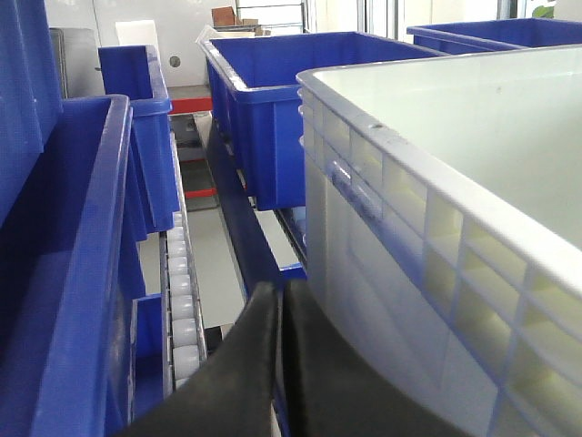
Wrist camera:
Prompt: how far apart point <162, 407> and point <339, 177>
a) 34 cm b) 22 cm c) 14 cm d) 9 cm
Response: b

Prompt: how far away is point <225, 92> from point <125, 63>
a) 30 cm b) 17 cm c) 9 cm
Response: a

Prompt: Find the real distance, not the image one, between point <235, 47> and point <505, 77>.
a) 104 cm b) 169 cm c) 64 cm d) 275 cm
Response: c

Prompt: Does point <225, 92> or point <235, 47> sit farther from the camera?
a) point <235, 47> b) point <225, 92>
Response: a

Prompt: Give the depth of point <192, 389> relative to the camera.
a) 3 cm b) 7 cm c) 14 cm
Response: b

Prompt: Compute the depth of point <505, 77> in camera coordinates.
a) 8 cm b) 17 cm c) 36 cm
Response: c

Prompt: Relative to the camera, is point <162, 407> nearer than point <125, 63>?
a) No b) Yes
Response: b

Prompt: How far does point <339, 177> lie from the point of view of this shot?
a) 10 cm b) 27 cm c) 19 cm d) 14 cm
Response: b

